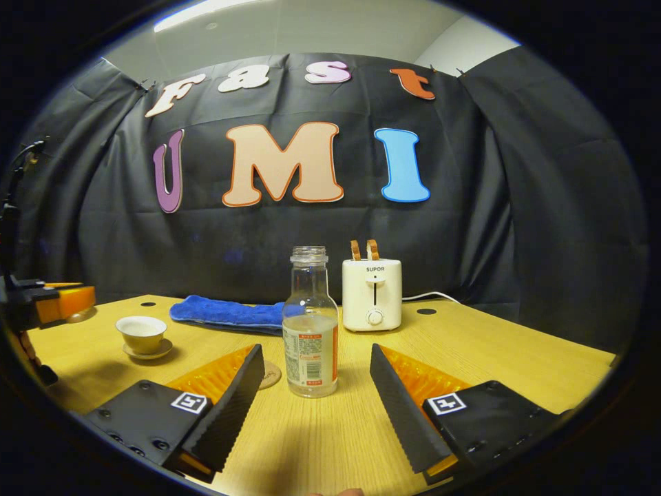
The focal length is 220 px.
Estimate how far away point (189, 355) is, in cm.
29.4
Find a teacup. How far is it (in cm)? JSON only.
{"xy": [142, 329], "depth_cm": 25.0}
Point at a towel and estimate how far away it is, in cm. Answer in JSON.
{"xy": [227, 315], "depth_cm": 44.1}
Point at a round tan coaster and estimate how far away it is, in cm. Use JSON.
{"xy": [273, 373], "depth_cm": 27.3}
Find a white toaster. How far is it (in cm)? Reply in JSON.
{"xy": [371, 276], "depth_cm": 43.0}
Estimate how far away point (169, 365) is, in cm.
24.2
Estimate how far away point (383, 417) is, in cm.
16.8
